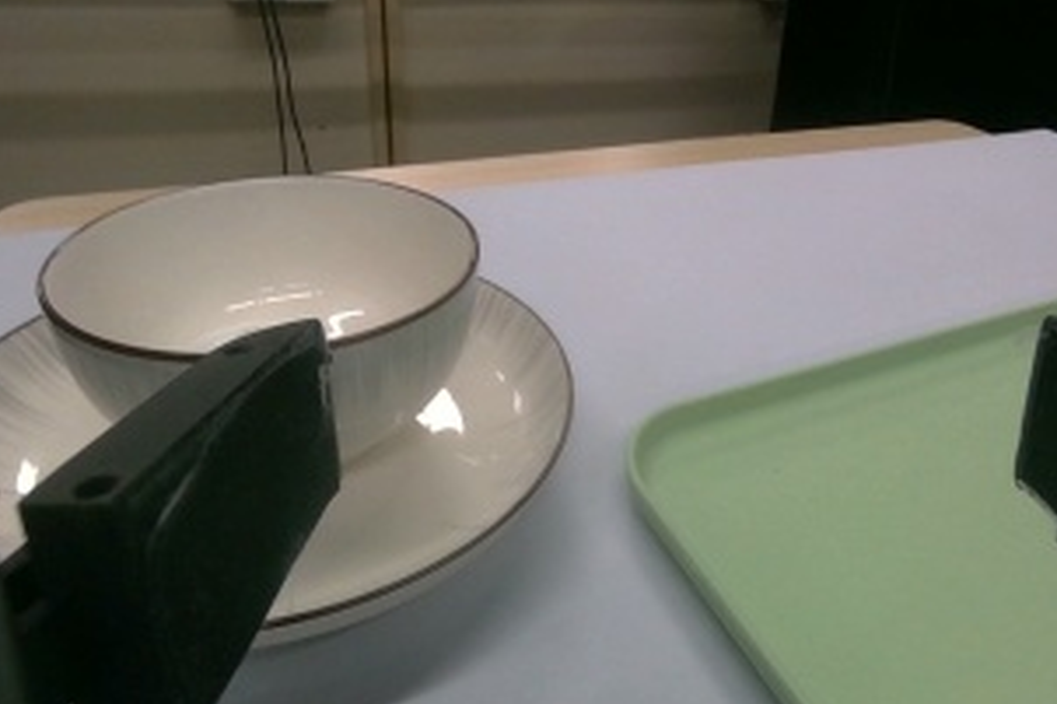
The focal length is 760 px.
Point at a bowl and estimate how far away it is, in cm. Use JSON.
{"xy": [229, 257], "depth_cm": 25.8}
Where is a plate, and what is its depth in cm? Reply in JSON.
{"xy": [428, 499], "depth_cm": 22.7}
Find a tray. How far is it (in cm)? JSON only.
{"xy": [845, 520], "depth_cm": 23.9}
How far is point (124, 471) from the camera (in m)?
0.061
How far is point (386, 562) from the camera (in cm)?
20.4
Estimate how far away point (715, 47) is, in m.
1.756
